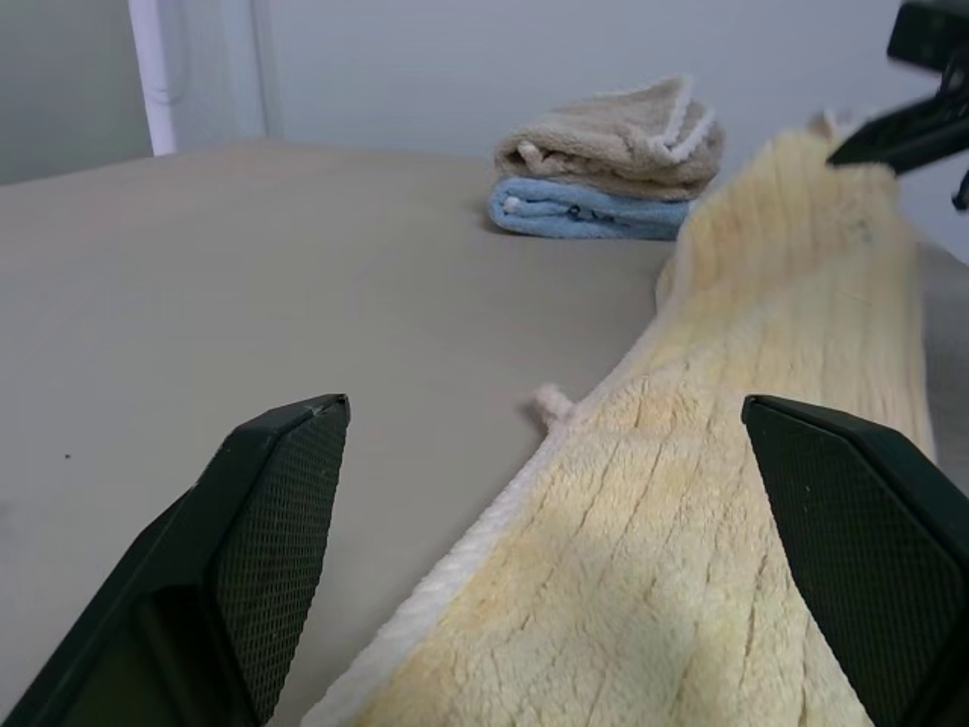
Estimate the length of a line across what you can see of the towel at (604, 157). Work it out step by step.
Actual span ≈ 15.0 cm
Edges: (529, 176), (721, 128)
Span in the image = √((721 - 529)² + (176 - 128)²) = 198 px
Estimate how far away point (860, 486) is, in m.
0.073
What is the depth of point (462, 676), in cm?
12.9
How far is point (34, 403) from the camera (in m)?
0.233
